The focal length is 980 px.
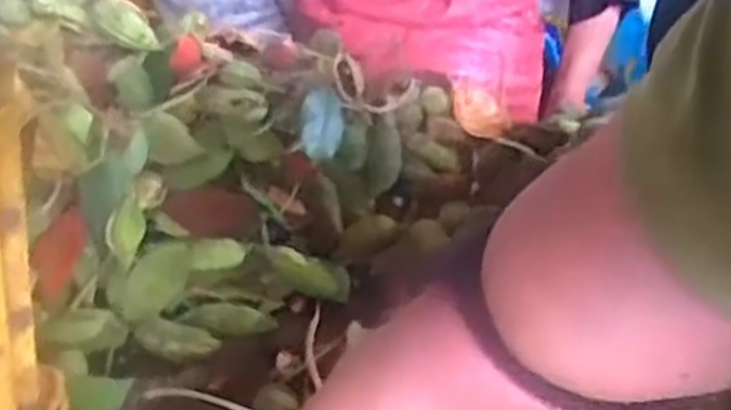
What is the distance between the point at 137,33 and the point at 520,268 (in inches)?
33.08

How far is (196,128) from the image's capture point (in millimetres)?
960

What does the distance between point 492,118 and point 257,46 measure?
27.3 centimetres

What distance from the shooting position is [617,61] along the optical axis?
171.0 cm

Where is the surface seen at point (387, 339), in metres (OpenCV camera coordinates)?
(0.006, 0.039, 0.286)

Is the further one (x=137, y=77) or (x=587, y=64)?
(x=587, y=64)

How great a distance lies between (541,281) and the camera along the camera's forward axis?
249 millimetres

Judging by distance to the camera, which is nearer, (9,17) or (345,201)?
(9,17)

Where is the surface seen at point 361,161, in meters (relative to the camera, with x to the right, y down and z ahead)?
(-0.003, -0.045, 1.004)

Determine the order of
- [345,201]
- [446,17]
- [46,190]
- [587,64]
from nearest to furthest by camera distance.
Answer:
[46,190] → [345,201] → [446,17] → [587,64]

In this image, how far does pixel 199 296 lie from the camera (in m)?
0.944

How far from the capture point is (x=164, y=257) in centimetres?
90.5

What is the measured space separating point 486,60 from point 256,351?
725mm

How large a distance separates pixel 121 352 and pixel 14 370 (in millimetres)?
375

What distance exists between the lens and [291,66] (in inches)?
40.67

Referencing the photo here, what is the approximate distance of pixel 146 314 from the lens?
0.898 m

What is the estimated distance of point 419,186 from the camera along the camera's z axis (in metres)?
0.992

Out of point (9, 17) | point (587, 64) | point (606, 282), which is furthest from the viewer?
point (587, 64)

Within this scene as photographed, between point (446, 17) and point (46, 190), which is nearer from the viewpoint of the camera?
point (46, 190)

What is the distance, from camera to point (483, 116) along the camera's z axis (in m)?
1.100

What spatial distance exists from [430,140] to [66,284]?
1.250 feet

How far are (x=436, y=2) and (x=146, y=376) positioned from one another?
75.3 centimetres

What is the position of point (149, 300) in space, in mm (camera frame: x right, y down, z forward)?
(-195, 86, 900)
